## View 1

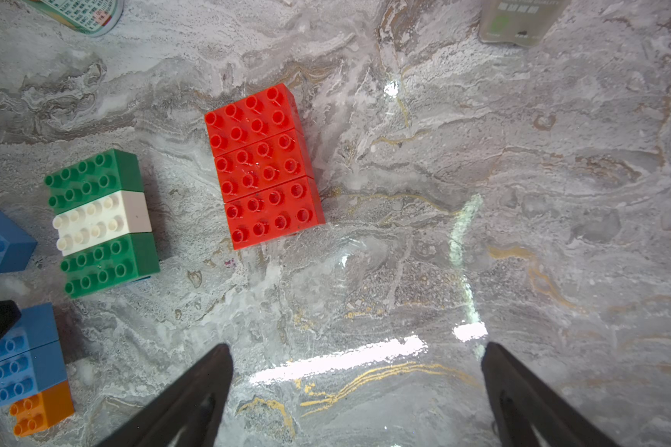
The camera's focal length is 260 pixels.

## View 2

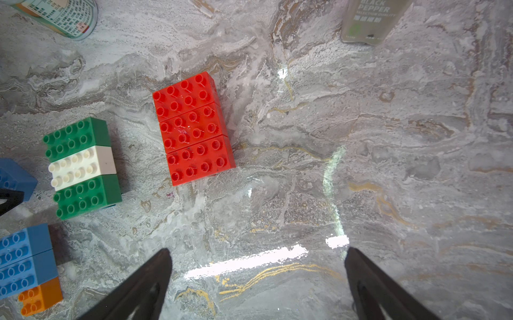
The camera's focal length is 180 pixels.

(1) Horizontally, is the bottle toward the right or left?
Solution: Left.
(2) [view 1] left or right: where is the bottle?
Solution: Left.
